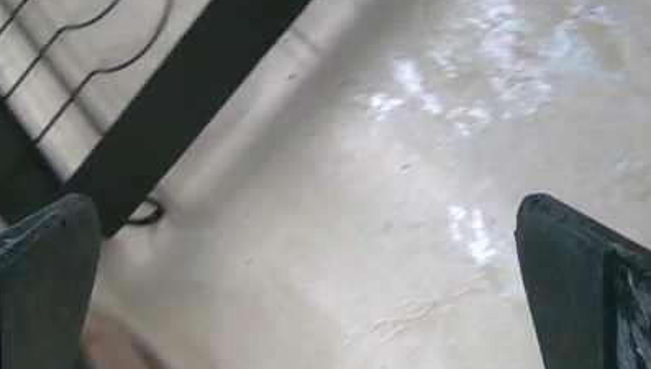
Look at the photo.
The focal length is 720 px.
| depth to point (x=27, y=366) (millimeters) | 113 |
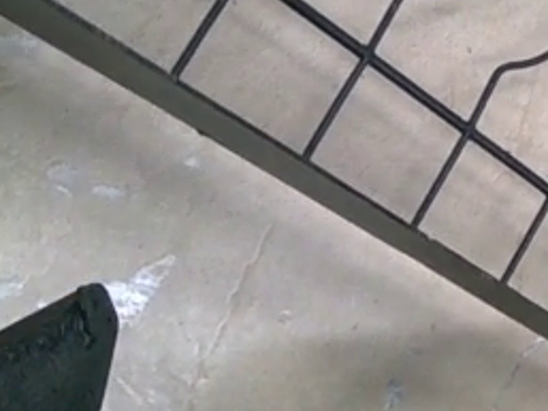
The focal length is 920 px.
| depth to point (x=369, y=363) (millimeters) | 256 |
